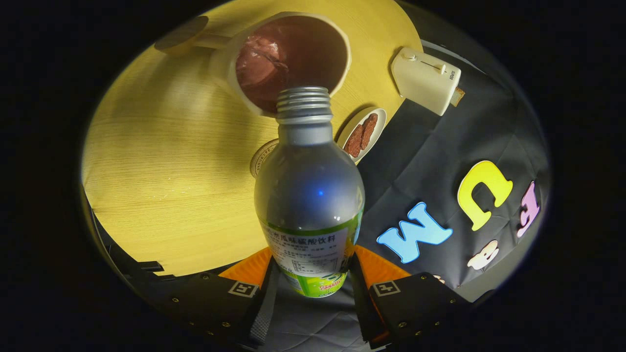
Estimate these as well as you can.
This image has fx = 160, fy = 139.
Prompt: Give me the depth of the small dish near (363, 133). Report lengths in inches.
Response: 16.8 inches.

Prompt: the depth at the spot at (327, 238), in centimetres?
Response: 7.8 centimetres.

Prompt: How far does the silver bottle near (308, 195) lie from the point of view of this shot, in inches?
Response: 2.7 inches.

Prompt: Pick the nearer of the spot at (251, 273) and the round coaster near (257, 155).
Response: The spot at (251, 273).

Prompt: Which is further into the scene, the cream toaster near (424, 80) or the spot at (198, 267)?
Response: The spot at (198, 267).

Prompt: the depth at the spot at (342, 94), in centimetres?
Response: 27.7 centimetres.

